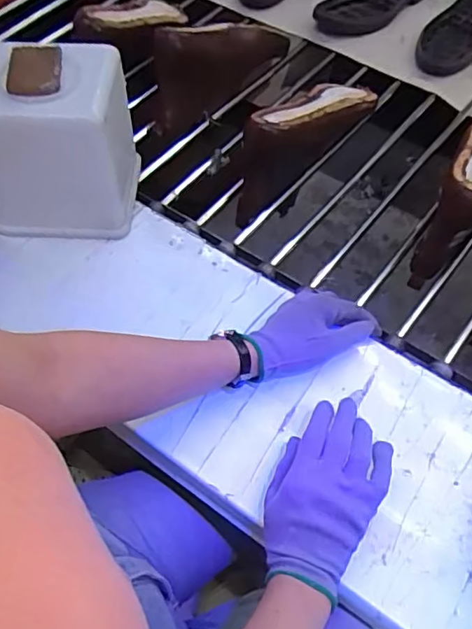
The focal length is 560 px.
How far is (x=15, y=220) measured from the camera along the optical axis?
2.097 feet

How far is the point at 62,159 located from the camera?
57.5 cm

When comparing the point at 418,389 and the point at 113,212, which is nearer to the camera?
the point at 418,389

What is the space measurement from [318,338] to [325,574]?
211 mm

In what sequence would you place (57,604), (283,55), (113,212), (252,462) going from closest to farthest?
(57,604)
(252,462)
(113,212)
(283,55)

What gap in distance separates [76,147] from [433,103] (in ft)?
2.027

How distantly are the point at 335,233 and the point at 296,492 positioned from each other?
0.612 metres

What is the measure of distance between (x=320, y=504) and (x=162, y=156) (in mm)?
567

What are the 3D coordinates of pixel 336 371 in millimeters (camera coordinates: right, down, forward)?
(104, 60, 580)

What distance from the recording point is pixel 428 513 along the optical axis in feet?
1.645

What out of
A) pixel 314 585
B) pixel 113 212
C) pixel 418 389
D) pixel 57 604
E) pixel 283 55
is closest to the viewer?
pixel 57 604

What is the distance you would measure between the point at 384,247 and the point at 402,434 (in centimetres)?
47.9

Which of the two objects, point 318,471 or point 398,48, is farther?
point 398,48

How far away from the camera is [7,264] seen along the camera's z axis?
674 millimetres

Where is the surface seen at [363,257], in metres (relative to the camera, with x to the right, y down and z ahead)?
(0.209, -0.093, 0.933)

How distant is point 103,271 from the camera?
64.4 centimetres

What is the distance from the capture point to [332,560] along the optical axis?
1.446ft

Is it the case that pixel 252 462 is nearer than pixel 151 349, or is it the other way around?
pixel 151 349

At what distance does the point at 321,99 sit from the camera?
771mm

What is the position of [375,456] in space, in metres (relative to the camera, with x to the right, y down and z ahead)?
(0.119, 0.122, 0.476)

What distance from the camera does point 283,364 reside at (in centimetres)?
53.2

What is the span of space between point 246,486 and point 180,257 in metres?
0.276

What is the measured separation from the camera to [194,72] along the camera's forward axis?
2.732ft
